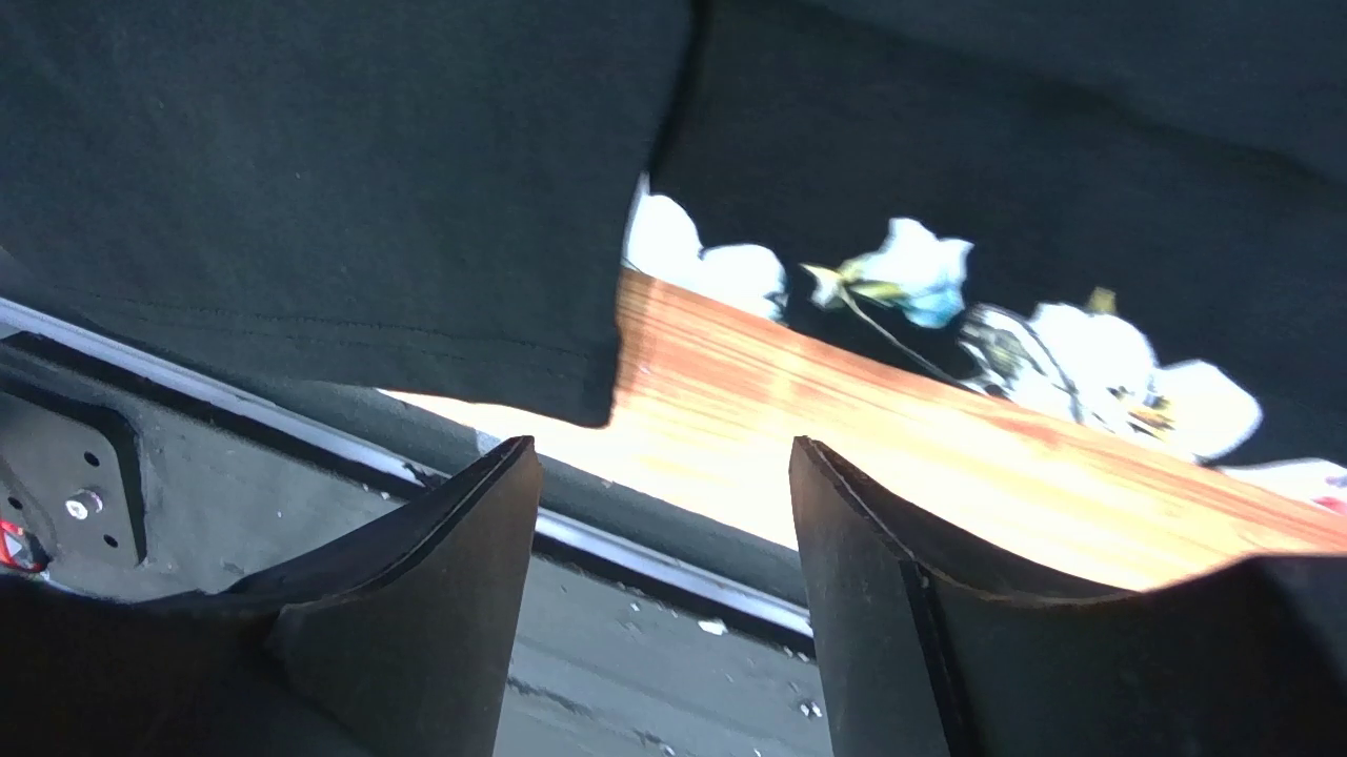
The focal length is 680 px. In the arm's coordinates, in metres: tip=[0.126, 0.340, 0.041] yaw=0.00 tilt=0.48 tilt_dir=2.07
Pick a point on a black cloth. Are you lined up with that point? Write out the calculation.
Black cloth: pixel (320, 180)
Spot straight below the gripper: (690, 392)
Error right in the picture ≈ -0.090 m
Error up in the picture ≈ 0.053 m
Picture right, in the arm's axes = (cos(yaw), sin(yaw)) = (cos(0.00), sin(0.00)) = (1.000, 0.000)
Picture up, in the arm's axes = (-sin(yaw), cos(yaw)) = (0.000, 1.000)
Move = error right × picture right + error up × picture up = -0.090 × (1.000, 0.000) + 0.053 × (0.000, 1.000) = (-0.090, 0.053) m
Target = tip + move = (0.126, 0.340) + (-0.090, 0.053) = (0.036, 0.393) m
Length of the move = √((-0.090)² + 0.053²) = 0.104 m
Lined up (within 0.02 m)? 0.104 ≥ 0.02, so no
